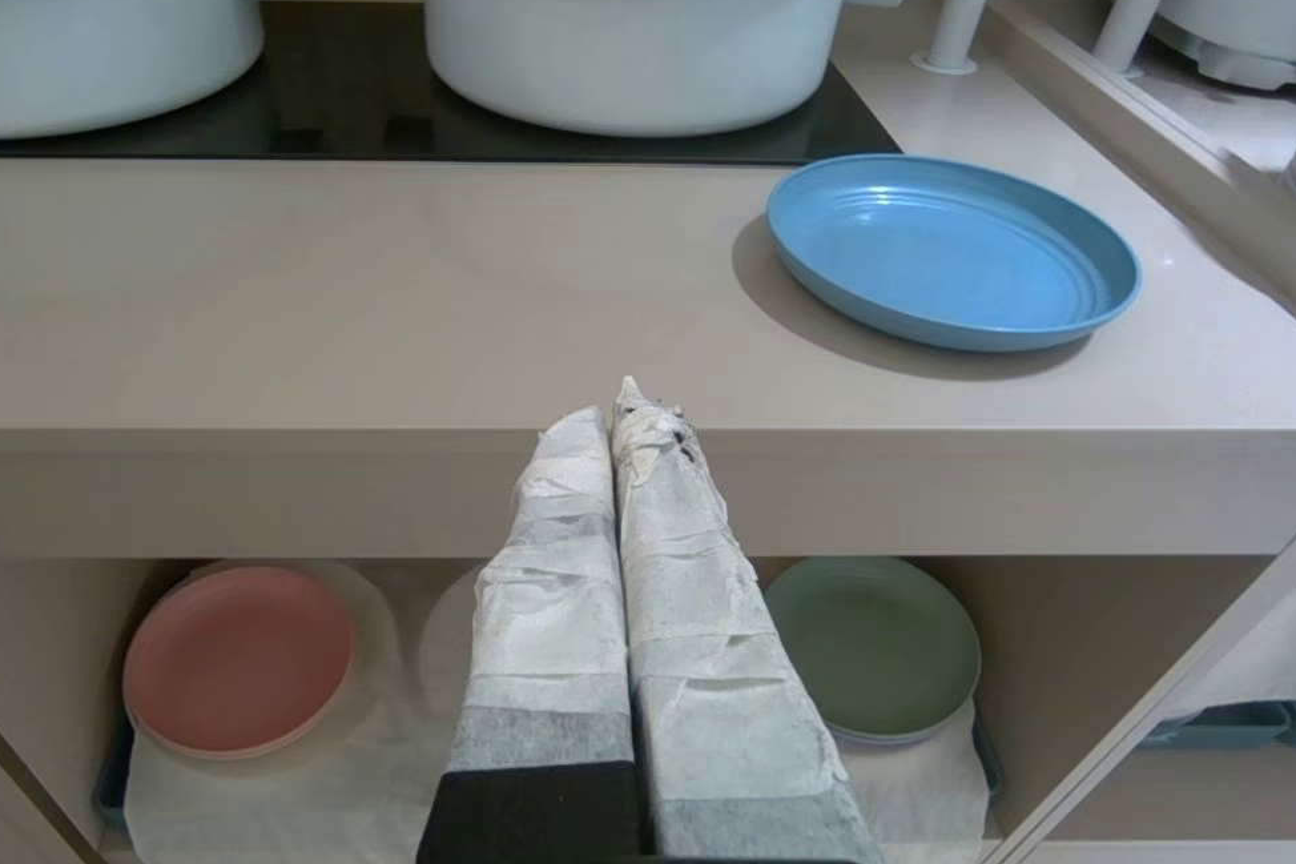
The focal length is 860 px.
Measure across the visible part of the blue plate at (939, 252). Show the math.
Actual size ≈ 19.0 cm
Opposite edges: (770, 218), (1136, 292)
Size in the image = √((1136 - 770)² + (292 - 218)²) = 373 px
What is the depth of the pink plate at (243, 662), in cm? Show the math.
Actual size ≈ 18.8 cm
Opposite edges: (125, 662), (350, 662)
Size in the image = 350 - 125 = 225 px
Depth = focal length · actual size / size in the image = 860 · 18.8 / 225 = 71.9 cm
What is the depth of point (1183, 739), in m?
0.790
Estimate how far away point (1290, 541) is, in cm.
45.5
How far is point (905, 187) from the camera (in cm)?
52.7
